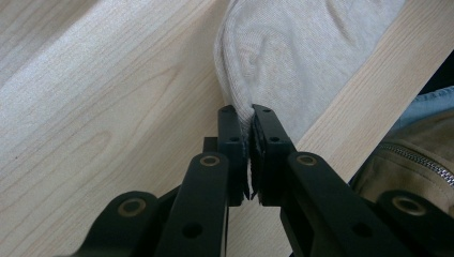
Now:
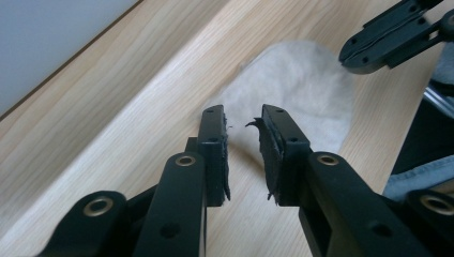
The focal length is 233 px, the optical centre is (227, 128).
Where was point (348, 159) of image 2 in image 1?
[403, 42]
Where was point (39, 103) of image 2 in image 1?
out of view
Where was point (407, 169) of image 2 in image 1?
[436, 89]
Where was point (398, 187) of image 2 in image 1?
[422, 105]
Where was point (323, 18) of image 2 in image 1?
out of view
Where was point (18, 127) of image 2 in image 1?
out of view
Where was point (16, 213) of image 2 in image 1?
[71, 18]
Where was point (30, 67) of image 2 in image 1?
out of view
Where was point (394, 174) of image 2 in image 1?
[421, 91]
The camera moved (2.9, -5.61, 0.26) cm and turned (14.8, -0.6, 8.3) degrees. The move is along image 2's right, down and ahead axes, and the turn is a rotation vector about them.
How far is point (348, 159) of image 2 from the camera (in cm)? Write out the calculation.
In image 1: (403, 42)
Lens distortion: small
Without the rotation = (403, 42) rotated by (-14.8, 0.6, -8.3) degrees = (385, 83)
Disparity in y = 83 - 159 = -76 px
Pixels from centre = 83 - 128 = -45 px
Depth = (focal length × move down - pixels from centre × move ahead) / disparity = (233 × (-5.61) - (-45) × 0.26) / (-76) = (-1307.13 - (-11.7)) / (-76) = -1295.43 / (-76) = 17.0 cm
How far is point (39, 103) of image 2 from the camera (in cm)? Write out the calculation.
In image 1: out of view, so can't triangulate
Estimated depth ≈ 13.5 cm
